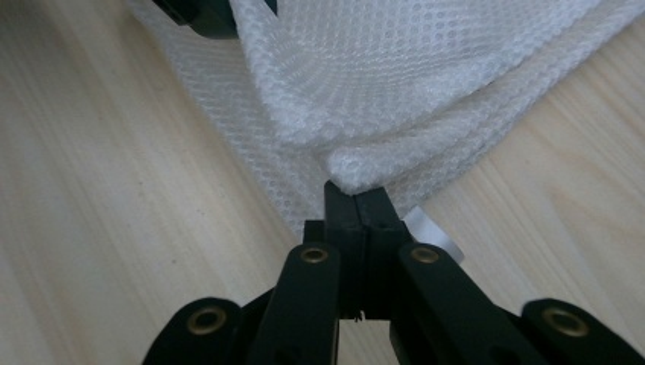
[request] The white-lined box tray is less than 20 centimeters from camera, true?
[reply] No white-lined box tray in this image
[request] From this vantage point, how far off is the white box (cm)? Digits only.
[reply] Not in the image
